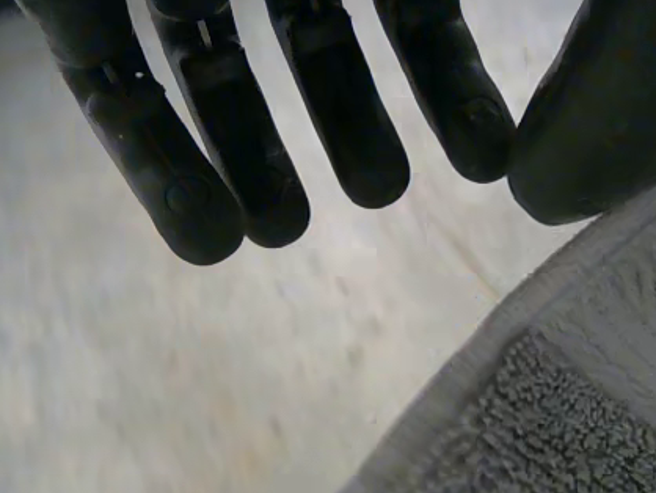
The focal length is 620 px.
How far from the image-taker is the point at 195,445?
0.60 metres

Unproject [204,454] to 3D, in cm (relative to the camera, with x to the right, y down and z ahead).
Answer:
(-11.6, 19.7, 59.2)

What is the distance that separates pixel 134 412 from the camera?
63.5 centimetres

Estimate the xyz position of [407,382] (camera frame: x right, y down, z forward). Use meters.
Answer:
(0.078, 0.133, 0.598)

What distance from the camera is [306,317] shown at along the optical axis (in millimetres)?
666

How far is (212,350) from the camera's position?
0.66 meters

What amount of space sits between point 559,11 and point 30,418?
35.06 inches

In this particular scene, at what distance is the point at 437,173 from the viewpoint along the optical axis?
764 mm

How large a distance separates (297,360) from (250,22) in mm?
653

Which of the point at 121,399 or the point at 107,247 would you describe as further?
the point at 107,247

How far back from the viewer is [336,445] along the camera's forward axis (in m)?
0.57

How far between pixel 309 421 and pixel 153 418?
0.527ft

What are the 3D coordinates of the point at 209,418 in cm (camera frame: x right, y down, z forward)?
(-11.5, 16.9, 61.4)

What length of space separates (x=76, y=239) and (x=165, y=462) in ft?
1.09

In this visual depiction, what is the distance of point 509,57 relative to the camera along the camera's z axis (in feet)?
2.90

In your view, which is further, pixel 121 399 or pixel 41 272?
pixel 41 272

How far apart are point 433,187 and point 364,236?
4.31 inches

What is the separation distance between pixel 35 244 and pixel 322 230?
0.36m

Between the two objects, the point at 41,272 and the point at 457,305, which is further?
the point at 41,272

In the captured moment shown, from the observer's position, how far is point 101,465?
0.61 m

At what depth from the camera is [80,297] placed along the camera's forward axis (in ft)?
2.42
